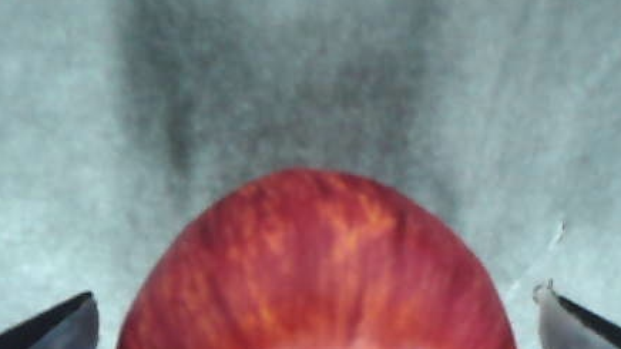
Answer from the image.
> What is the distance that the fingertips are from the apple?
The apple is 1.6 inches away.
